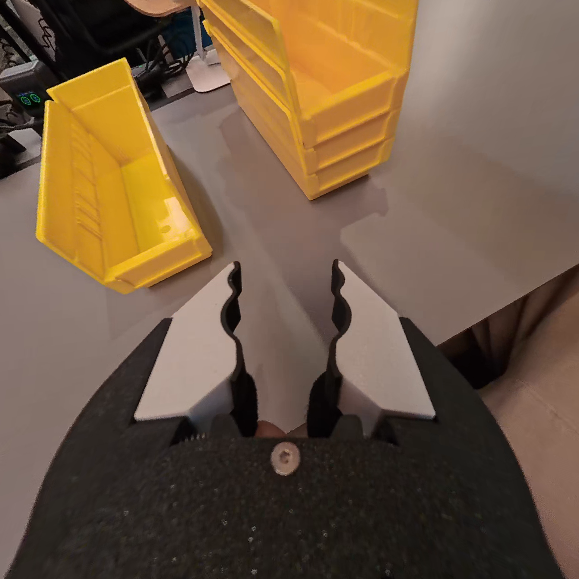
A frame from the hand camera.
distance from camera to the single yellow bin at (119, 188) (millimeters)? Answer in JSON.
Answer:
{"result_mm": 339}
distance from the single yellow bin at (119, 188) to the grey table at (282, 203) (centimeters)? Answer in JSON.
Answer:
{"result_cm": 23.6}
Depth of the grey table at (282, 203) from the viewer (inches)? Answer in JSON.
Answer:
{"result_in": 11.5}
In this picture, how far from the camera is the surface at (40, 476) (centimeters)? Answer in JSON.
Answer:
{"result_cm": 20.0}
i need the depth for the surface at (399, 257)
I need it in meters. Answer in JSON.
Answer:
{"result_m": 0.235}
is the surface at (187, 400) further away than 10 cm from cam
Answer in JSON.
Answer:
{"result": false}
